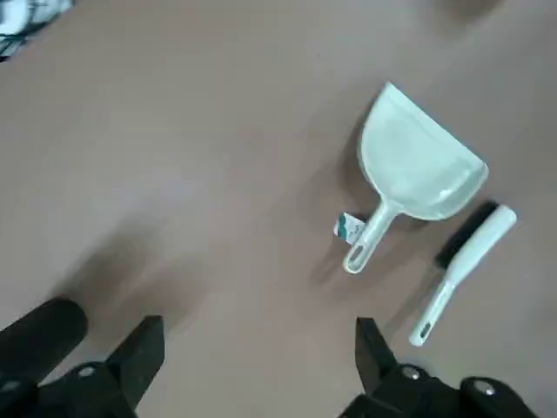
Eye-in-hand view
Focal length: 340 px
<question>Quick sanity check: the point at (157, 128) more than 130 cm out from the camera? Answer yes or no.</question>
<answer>no</answer>
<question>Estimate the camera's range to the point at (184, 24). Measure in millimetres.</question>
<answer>It's 527 mm away.</answer>
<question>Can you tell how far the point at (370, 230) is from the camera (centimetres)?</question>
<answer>I'd say 52.3 cm.</answer>
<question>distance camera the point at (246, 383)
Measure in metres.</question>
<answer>The depth is 0.635 m.</answer>
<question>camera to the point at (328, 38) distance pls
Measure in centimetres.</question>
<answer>It's 54.6 cm away.</answer>
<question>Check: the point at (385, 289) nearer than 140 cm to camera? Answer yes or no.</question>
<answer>yes</answer>
